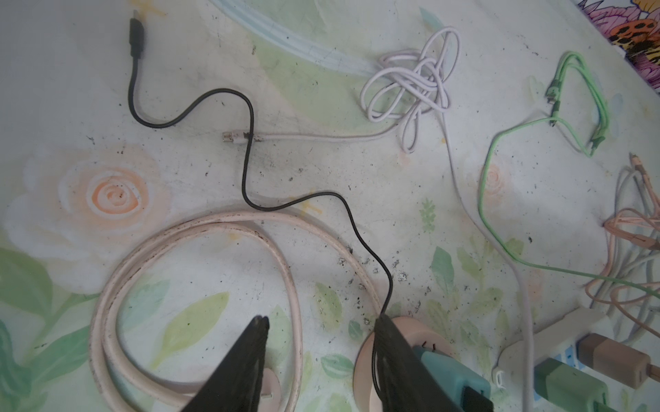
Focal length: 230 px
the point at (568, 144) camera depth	0.35 m
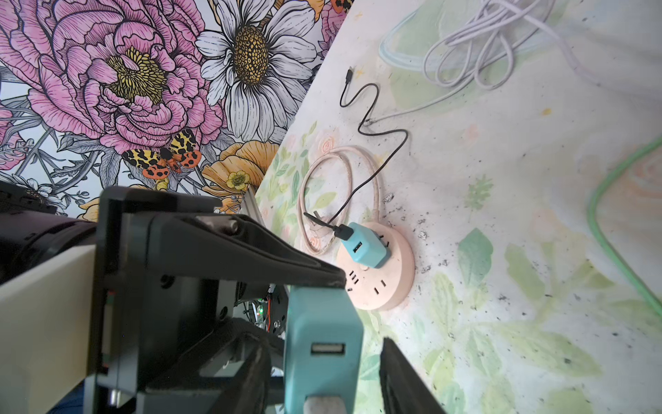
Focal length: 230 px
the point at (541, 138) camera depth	0.21 m
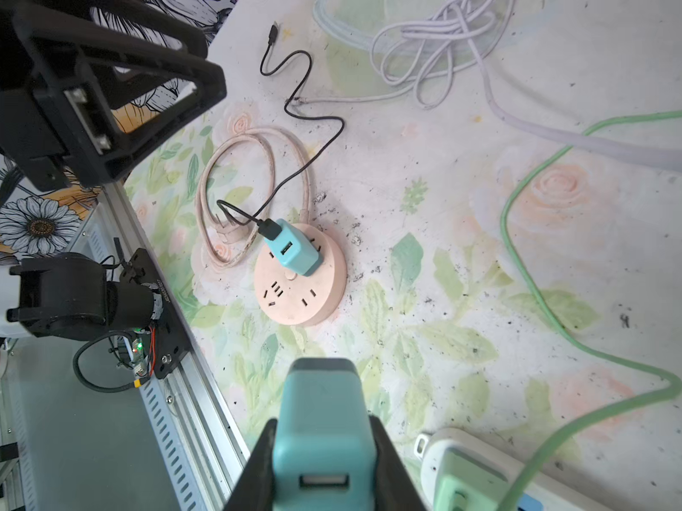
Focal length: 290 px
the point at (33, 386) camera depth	0.53 m
